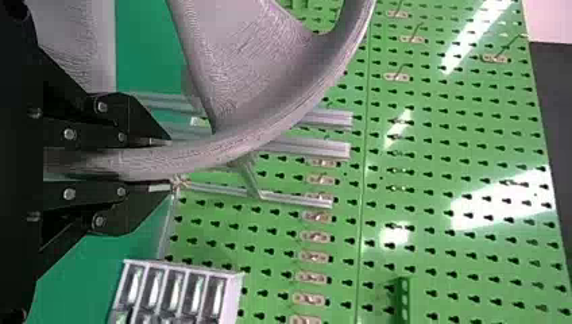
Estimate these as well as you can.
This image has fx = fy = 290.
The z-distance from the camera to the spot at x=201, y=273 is 0.57 metres.
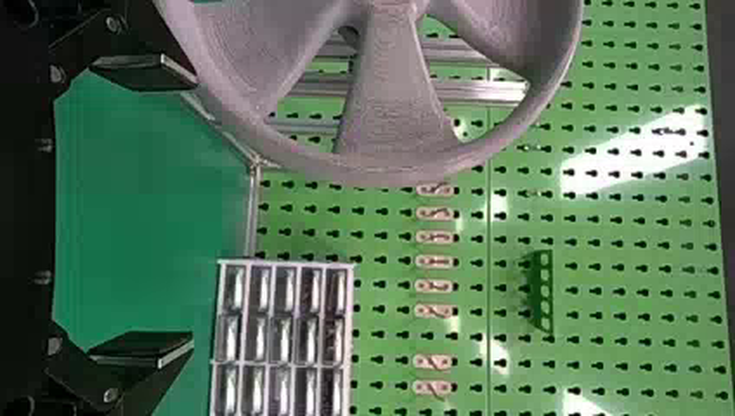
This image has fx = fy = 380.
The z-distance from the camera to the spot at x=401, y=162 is 0.24 metres.
